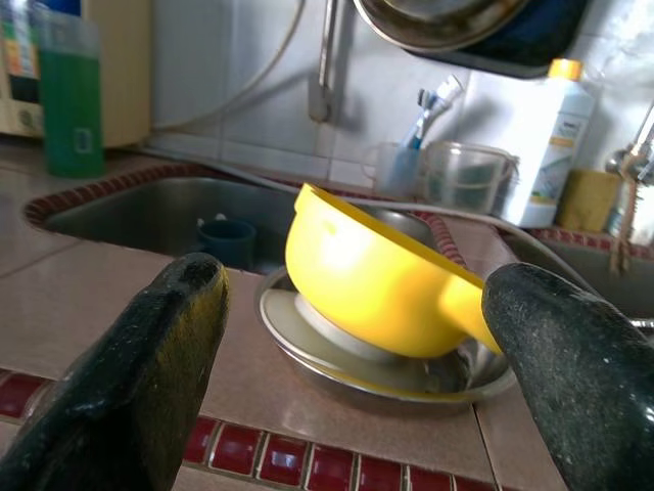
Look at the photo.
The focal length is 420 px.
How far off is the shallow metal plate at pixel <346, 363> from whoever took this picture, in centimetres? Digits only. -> 18.7
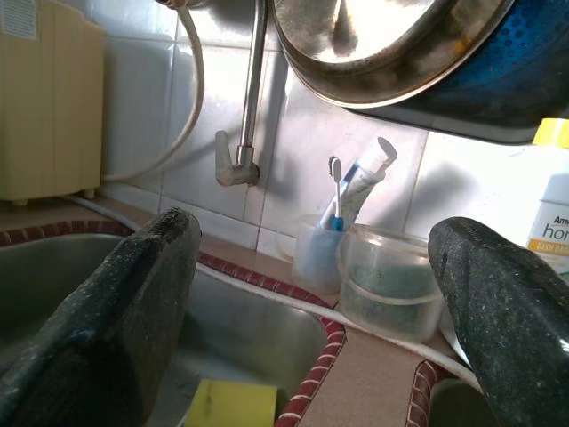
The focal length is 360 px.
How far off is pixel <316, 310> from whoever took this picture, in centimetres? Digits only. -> 38.2
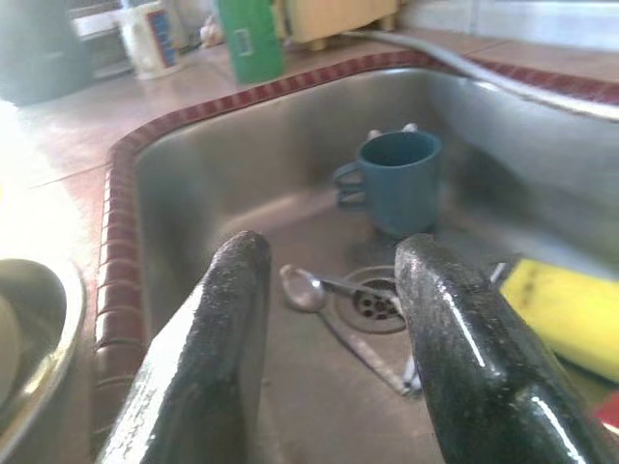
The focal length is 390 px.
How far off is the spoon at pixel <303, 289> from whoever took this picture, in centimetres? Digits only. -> 39.0
